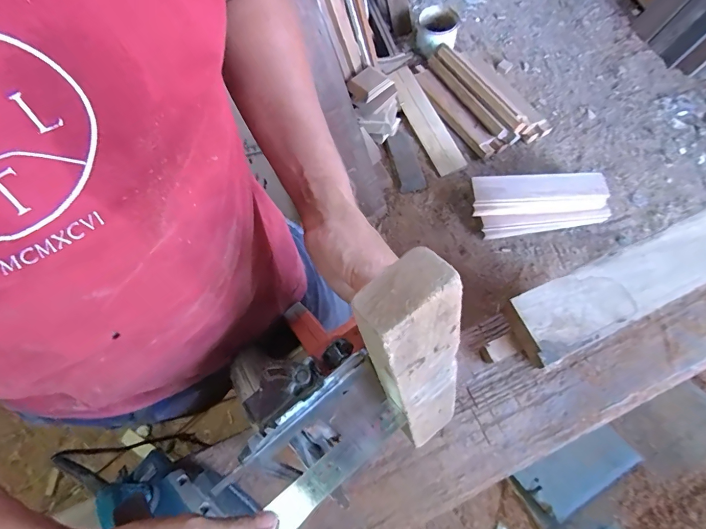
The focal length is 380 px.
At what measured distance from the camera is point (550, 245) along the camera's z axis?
137.5 centimetres

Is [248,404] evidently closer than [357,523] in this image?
Yes

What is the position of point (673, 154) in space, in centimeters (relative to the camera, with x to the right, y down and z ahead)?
(128.9, -44.1, 151.9)

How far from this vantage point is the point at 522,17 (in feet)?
6.530

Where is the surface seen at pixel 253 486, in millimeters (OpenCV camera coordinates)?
(-135, 300, 510)

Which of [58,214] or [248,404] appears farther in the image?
[248,404]

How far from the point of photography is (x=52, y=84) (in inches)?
6.51

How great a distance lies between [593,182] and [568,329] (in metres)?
1.018

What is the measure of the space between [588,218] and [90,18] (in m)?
1.528

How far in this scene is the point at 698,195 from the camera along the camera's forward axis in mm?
1420

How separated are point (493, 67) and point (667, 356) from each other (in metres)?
1.605

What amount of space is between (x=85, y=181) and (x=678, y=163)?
6.544 feet

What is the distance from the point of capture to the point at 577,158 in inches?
60.76

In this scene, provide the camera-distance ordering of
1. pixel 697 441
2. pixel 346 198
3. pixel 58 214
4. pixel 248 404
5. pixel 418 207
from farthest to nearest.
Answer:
pixel 418 207, pixel 697 441, pixel 346 198, pixel 248 404, pixel 58 214

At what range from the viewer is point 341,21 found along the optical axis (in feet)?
4.405

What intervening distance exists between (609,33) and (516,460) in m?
2.155

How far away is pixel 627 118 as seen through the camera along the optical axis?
5.363 feet

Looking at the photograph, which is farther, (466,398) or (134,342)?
(466,398)

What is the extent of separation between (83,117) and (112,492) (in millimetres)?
419

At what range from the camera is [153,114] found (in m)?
0.209

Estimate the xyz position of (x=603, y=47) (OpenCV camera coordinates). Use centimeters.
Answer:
(122.0, -105.8, 184.0)

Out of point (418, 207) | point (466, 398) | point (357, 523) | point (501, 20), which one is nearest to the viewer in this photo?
point (357, 523)

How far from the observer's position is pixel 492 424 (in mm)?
544
